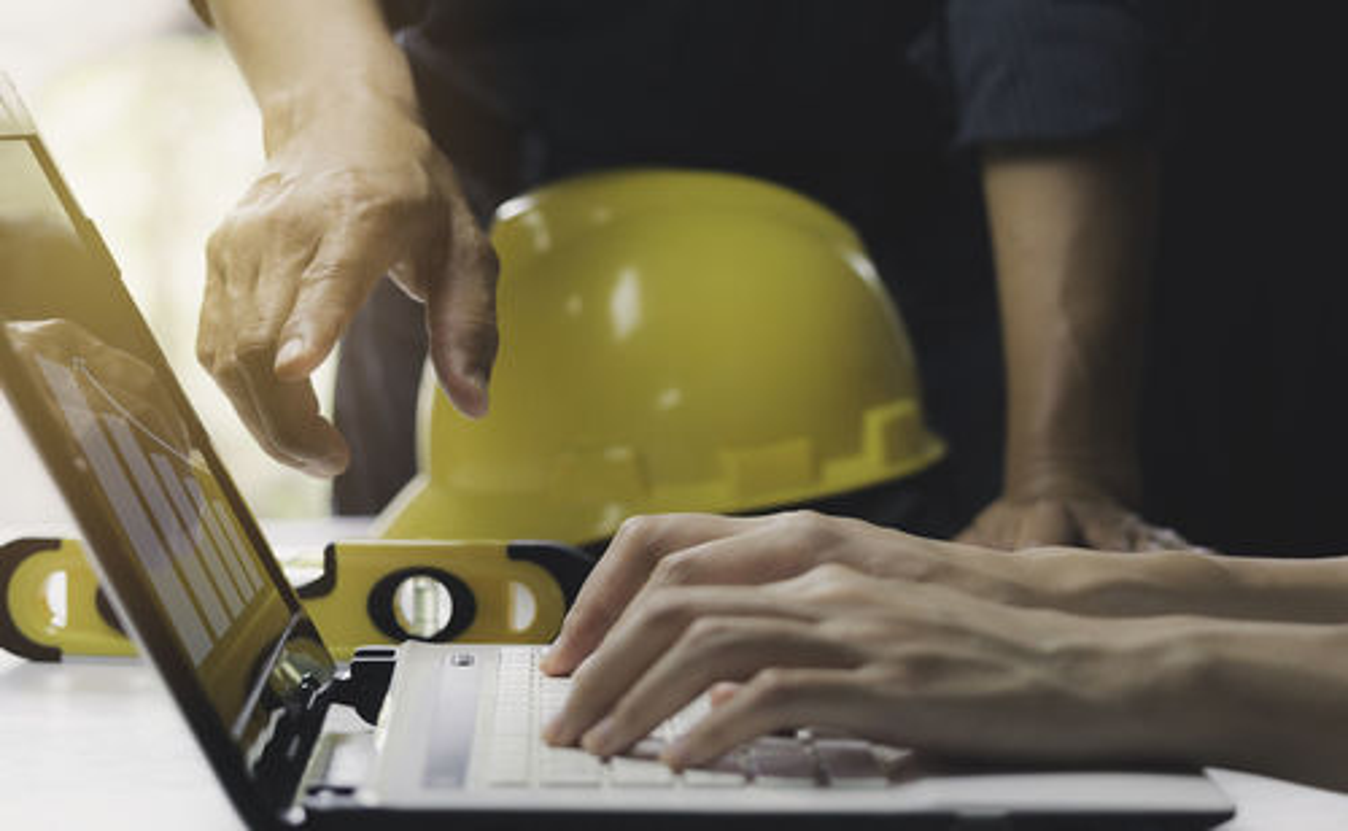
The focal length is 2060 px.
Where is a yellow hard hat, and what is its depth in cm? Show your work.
Position in the image: (672, 365)
Edges: (424, 430), (893, 306)
Apparent size = sqrt((893 - 424)^2 + (430 - 306)^2) = 485 px
Physical size: about 28.1 cm
Distance = focal length * physical size / apparent size = 2060 * 28.1 / 485 = 119.4 cm
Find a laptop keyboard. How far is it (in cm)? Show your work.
Position in the image: (642, 762)
Edges: (492, 724), (891, 778)
Apparent size = sqrt((891 - 492)^2 + (778 - 724)^2) = 403 px
Physical size: about 13.4 cm
Distance = focal length * physical size / apparent size = 2060 * 13.4 / 403 = 68.5 cm
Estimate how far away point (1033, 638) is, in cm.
69.1
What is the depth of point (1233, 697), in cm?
68.6
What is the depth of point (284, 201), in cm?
95.0
